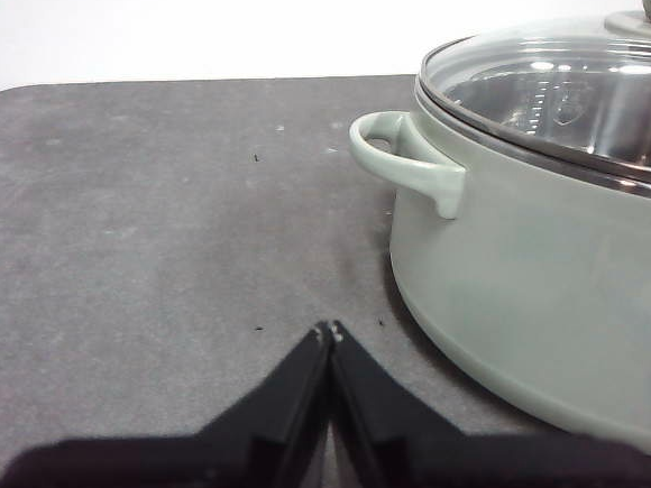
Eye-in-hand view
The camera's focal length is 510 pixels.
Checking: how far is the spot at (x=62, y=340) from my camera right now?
297 mm
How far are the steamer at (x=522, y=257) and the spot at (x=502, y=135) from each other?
49 mm
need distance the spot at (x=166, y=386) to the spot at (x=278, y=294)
91 mm
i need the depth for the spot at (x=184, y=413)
257 mm
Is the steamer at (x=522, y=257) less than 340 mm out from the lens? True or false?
True
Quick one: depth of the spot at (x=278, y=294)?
332 mm
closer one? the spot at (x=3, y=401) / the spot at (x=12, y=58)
The spot at (x=3, y=401)
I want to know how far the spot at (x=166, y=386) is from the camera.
271 mm
